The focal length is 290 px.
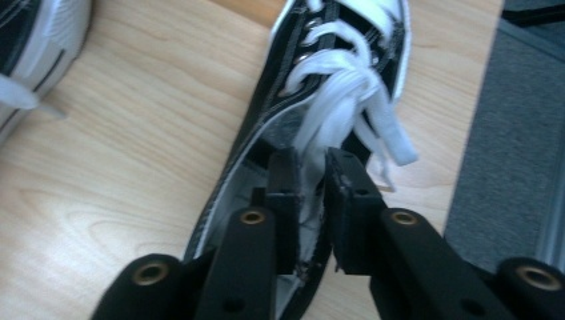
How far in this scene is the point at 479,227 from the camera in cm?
87.1

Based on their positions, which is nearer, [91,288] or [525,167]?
[91,288]

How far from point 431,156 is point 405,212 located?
0.150m

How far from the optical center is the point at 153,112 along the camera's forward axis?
0.623 ft

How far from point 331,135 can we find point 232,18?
0.464 feet

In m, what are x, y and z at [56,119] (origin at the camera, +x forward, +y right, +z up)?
(0.182, -0.143, 0.025)

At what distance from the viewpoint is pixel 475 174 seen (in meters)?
0.916

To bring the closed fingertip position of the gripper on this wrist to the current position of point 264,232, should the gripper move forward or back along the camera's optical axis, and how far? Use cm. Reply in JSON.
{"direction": "back", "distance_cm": 4.6}

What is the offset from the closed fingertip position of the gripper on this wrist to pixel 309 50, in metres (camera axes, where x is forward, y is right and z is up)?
(0.050, 0.007, 0.068)

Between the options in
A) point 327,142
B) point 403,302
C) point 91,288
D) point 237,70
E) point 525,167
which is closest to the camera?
point 403,302

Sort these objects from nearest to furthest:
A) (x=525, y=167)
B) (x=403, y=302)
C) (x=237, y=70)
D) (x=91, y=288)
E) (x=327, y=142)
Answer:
(x=403, y=302)
(x=327, y=142)
(x=91, y=288)
(x=237, y=70)
(x=525, y=167)

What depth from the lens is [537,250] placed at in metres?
0.874

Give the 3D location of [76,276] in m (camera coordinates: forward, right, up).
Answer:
(0.160, -0.114, -0.065)

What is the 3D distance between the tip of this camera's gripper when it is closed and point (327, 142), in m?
0.026

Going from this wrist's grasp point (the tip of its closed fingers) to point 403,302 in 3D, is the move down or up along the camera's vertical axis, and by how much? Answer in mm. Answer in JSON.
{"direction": "down", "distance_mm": 23}

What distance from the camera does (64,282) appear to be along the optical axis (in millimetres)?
158

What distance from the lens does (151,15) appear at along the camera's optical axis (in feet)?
0.687

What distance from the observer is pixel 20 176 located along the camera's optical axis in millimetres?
170

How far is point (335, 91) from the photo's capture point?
0.424 ft

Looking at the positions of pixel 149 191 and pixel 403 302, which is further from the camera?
pixel 149 191

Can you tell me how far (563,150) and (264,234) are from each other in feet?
4.322

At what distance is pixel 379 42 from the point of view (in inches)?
6.77

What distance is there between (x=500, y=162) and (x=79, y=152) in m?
1.131

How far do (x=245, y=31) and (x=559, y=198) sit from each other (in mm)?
1181

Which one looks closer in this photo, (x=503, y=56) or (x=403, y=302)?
(x=403, y=302)

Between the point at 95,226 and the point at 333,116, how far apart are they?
149 millimetres

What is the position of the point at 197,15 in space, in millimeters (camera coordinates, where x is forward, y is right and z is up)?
(213, -62, 107)
